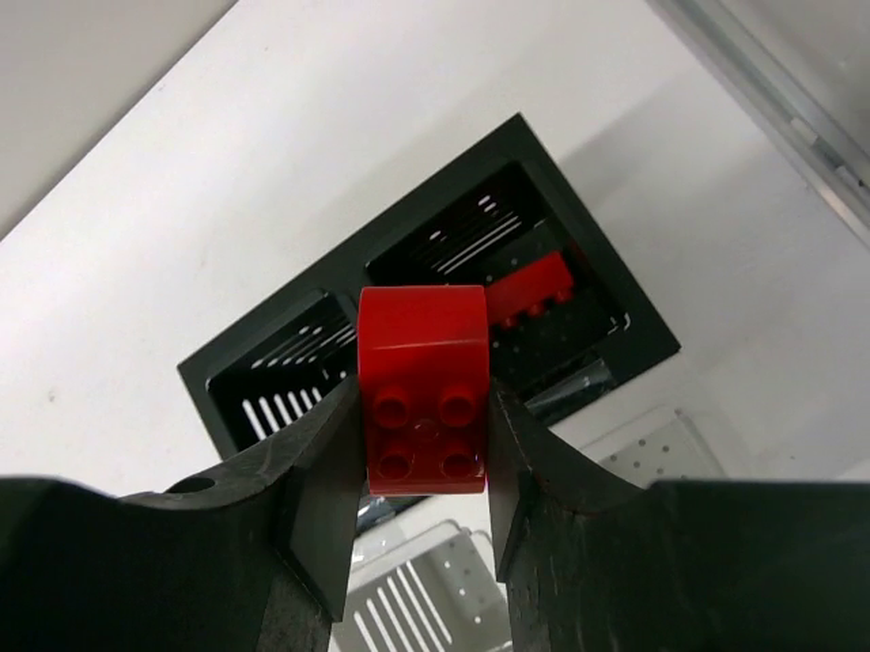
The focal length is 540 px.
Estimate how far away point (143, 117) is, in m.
0.420
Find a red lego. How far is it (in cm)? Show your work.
Location: (422, 389)
Edge pixels: (423, 287), (423, 493)
Apparent size = 493 - 287 = 206 px
Physical size ≈ 5.5 cm
Distance from the camera = focal length * physical size / apparent size = 540 * 5.5 / 206 = 14.4 cm
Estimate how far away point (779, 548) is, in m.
0.031
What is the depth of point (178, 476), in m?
0.397
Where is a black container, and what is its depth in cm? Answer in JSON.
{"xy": [341, 265], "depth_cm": 22.3}
